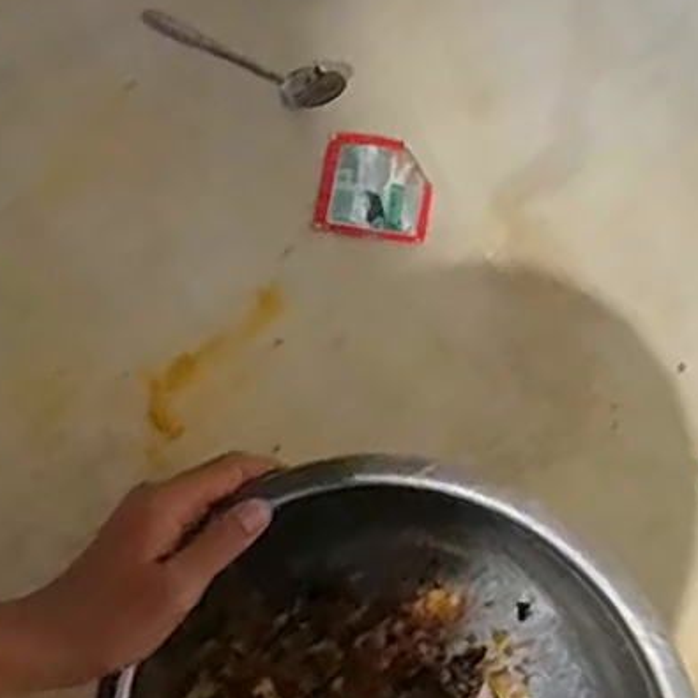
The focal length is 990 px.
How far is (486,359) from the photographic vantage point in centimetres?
69.5

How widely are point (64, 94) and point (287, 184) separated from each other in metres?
0.178

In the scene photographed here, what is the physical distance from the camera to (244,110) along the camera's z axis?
0.719 meters

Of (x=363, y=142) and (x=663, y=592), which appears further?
(x=363, y=142)

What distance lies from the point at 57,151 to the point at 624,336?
1.397 ft

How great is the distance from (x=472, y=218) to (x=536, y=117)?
99mm

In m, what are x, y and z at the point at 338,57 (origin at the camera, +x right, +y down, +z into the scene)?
(-0.008, -0.221, 0.748)

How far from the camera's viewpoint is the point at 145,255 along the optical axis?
0.688 meters

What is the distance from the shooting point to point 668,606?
2.096 ft

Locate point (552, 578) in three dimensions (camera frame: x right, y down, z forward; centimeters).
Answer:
(11.1, 12.6, 54.9)

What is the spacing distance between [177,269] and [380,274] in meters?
0.143

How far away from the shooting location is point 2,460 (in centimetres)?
65.3

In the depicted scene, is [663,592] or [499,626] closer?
[499,626]

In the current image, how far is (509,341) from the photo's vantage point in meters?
0.700

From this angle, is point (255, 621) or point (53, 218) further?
point (53, 218)

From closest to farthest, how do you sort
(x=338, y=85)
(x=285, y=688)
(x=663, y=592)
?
(x=285, y=688), (x=663, y=592), (x=338, y=85)

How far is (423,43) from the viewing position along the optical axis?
75.4 centimetres

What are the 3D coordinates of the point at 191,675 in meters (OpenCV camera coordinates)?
(-0.085, 0.177, 0.532)

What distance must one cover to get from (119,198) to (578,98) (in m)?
0.352

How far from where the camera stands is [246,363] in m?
0.683

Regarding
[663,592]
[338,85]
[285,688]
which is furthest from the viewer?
[338,85]

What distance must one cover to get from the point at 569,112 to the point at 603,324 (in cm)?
16.8

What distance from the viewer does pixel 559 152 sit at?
2.441ft
